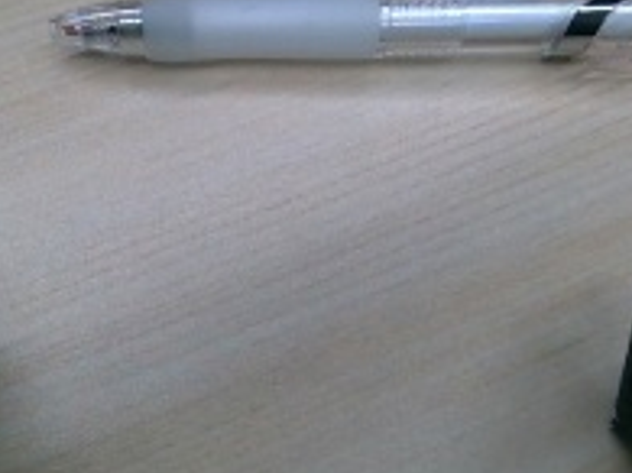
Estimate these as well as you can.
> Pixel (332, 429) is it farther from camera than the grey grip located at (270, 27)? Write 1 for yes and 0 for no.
0
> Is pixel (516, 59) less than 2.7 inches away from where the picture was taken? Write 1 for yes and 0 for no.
0
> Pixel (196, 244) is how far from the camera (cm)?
10.8 centimetres or so.
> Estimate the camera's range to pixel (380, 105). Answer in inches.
About 4.9 inches.
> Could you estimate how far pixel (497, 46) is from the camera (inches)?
It's roughly 5.0 inches from the lens.
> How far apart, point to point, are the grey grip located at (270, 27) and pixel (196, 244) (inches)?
About 1.5 inches.
